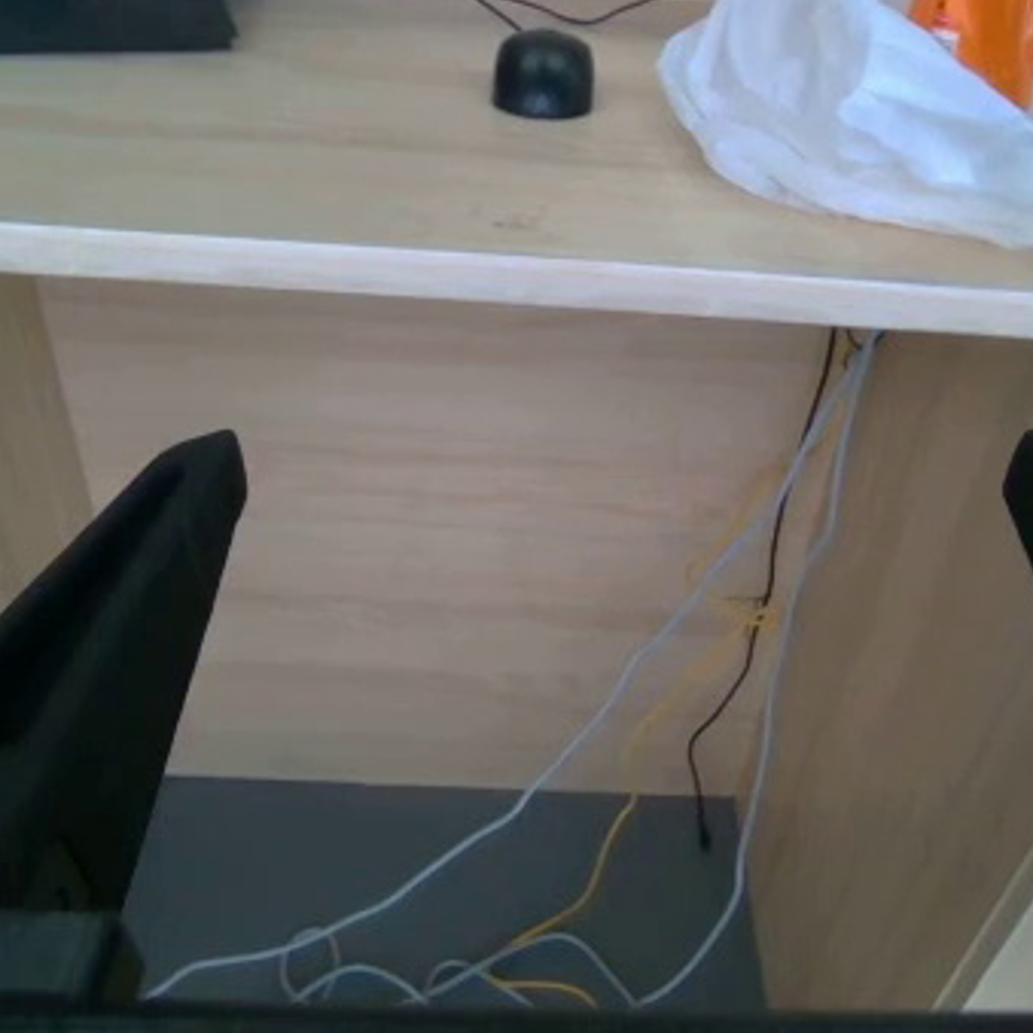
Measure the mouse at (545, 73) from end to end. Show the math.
Real span ≈ 4.9 cm
Opposite edges: (495, 73), (592, 73)
Apparent span = 592 - 495 = 97 px
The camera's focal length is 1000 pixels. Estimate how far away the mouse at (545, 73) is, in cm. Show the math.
Distance from the camera = focal length · real span / apparent span = 1000 · 4.9 / 97 = 50.5 cm
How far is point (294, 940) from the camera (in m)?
1.12
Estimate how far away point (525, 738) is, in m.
1.24
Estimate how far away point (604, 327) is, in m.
0.88
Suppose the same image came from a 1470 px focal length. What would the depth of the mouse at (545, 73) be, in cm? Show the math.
Distance from the camera = focal length · real span / apparent span = 1470 · 4.9 / 97 = 74.3 cm
